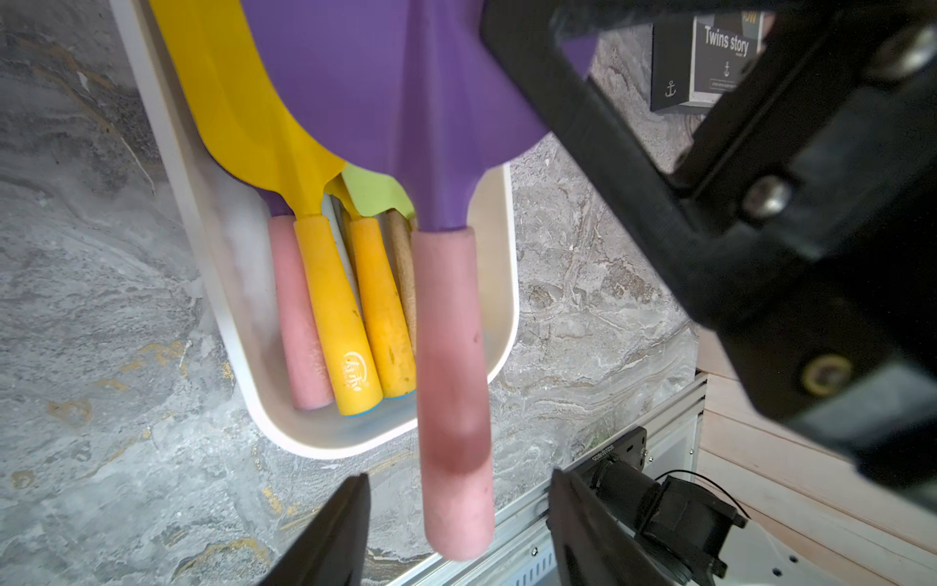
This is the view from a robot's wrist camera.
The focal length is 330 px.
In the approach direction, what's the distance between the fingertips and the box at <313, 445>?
roughly 2.1 inches

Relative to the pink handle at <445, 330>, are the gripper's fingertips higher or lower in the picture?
lower

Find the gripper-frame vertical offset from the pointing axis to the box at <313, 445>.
1.8 inches down

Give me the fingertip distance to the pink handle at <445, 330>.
roughly 1.8 inches

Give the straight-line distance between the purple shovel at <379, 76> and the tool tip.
roughly 3.8 inches

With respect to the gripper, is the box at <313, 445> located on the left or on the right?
left

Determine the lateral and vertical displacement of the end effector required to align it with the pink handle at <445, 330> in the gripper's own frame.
0.1 inches to the left, then 1.7 inches up

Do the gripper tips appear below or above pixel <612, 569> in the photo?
above

